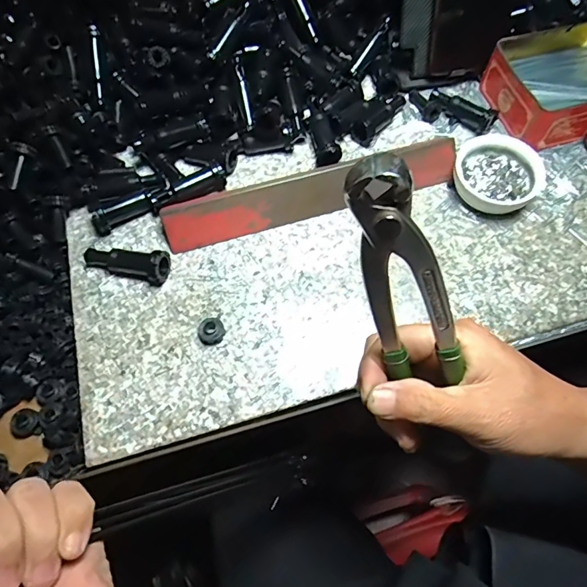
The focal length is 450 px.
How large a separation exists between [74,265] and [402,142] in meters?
0.315

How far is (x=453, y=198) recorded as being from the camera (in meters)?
0.397

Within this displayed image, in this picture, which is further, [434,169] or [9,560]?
[434,169]

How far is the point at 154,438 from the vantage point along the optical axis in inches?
12.43

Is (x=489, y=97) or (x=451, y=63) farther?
(x=451, y=63)

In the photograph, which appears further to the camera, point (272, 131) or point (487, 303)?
point (272, 131)

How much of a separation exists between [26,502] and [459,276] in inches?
12.55

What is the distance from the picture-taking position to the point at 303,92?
0.441m

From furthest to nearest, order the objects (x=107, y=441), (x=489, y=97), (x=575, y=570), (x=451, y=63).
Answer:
(x=451, y=63) > (x=489, y=97) > (x=107, y=441) > (x=575, y=570)

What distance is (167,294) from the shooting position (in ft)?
1.197

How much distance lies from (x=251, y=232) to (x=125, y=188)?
4.58 inches

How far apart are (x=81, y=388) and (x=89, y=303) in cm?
6.8

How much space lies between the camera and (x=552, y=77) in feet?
1.449

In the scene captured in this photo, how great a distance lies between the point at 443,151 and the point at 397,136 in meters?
0.051

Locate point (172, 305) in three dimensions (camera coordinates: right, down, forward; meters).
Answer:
(-0.095, 0.010, 0.361)

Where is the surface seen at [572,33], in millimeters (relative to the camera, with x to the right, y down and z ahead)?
(282, -264, 452)

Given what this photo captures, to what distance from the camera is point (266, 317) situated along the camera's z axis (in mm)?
354

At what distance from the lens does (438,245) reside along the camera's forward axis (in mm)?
380

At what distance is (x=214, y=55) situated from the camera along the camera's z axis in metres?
0.412

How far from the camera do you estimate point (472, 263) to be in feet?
1.219

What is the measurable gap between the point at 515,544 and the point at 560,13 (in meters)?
0.483

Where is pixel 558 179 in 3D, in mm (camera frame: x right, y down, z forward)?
(240, -103, 405)

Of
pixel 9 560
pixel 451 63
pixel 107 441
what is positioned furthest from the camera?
pixel 451 63
